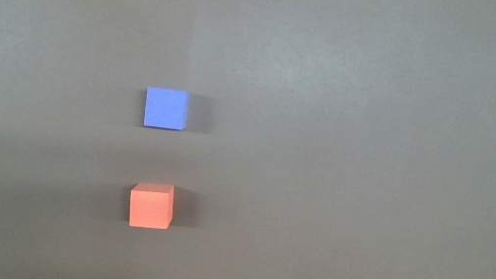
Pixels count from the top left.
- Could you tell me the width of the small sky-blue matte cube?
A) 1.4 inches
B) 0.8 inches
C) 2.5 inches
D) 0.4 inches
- C)
